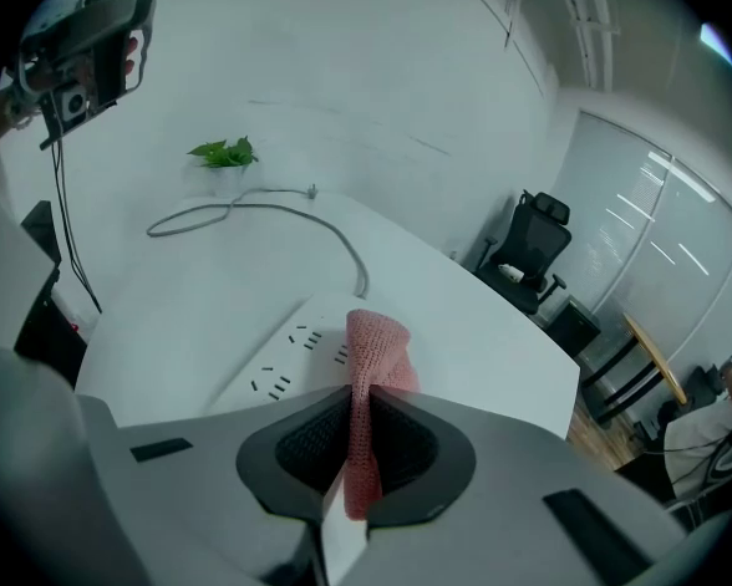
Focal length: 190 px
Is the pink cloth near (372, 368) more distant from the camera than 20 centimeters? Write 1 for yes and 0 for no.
0
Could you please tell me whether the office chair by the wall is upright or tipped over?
The office chair is upright.
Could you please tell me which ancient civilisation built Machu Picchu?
The Inca civilisation
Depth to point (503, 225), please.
approx. 186.9 centimeters
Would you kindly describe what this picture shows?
A gripper holds a piece of pink fabric above a white table with a power strip, a grey cable and a green potted plant, with a black office chair and glass panels in the background.
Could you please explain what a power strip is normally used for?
It is normally used to plug several electrical devices into one power source.
